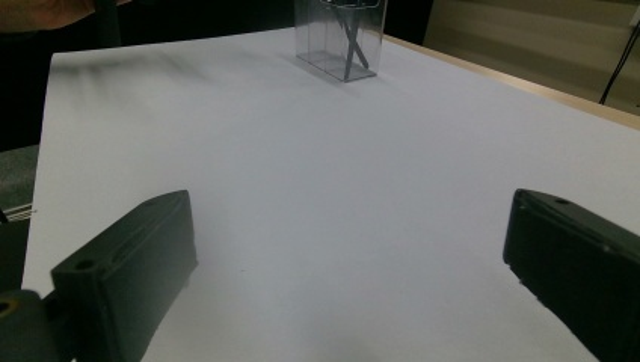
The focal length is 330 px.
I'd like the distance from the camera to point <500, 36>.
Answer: 55.1 in.
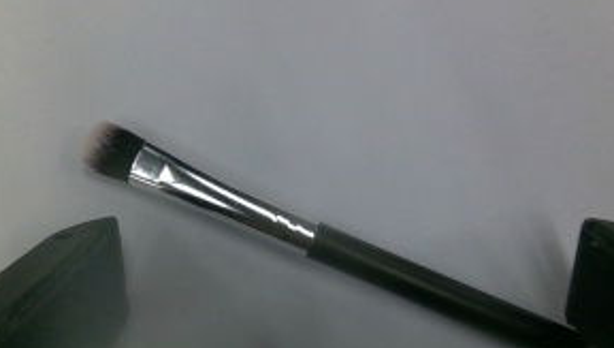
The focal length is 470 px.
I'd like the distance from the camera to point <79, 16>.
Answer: 4.2 in.
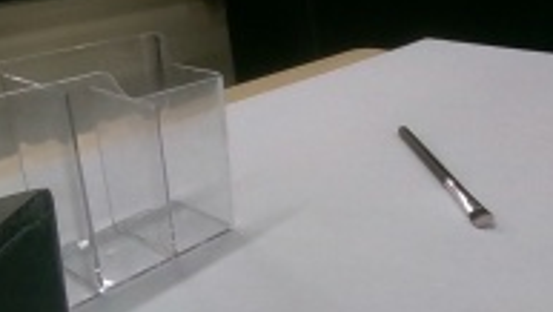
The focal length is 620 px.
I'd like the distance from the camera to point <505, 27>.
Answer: 55.1 in.
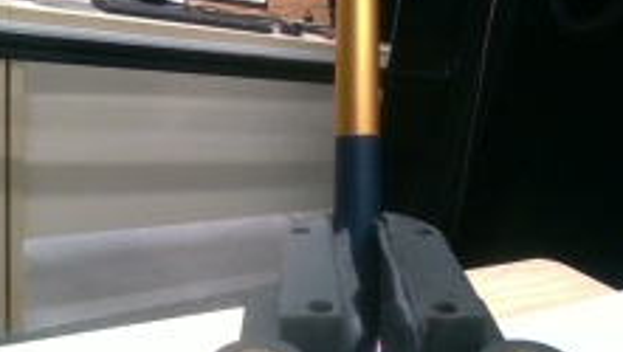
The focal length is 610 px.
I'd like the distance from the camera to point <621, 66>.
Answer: 52.1 in.
